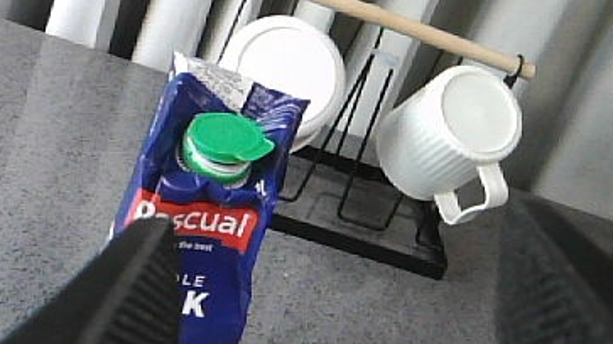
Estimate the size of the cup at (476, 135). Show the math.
Real span ≈ 11.7 cm
Opposite edges: (403, 191), (518, 103)
Span in the image = √((518 - 403)² + (191 - 103)²) = 145 px
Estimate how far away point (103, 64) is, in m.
0.762
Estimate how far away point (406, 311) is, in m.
0.610
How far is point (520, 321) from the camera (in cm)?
10.4
